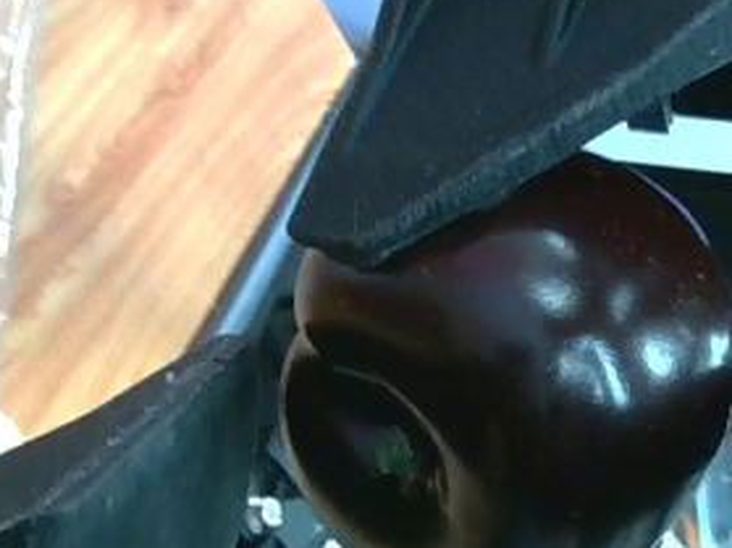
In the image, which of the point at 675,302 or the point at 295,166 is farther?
the point at 295,166

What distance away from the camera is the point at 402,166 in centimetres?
12.1

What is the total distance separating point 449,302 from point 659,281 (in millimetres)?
25

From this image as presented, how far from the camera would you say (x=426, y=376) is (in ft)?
0.378

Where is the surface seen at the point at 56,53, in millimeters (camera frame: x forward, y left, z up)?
(392, 113, 82)

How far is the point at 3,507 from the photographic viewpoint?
0.296 feet

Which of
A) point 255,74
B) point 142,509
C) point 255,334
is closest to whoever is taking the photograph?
point 142,509

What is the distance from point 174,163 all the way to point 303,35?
179mm

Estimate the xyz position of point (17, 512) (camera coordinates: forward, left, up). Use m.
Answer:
(0.089, 0.028, -0.020)

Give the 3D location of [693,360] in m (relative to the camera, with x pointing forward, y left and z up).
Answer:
(0.117, -0.038, -0.010)

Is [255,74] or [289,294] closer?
[289,294]

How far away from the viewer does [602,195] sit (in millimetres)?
121

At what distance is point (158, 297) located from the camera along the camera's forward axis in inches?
15.68

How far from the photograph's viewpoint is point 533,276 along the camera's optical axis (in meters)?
0.113

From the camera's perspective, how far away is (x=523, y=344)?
0.365 feet

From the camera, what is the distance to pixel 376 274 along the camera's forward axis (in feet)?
0.391

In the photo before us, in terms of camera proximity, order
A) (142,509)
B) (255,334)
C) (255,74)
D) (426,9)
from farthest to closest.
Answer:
(255,74)
(255,334)
(426,9)
(142,509)

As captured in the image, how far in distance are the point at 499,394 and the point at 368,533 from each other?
0.092 ft

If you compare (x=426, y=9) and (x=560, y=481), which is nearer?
(x=560, y=481)

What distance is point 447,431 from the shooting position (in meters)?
0.116

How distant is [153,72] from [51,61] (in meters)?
0.061

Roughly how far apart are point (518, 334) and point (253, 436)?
58mm
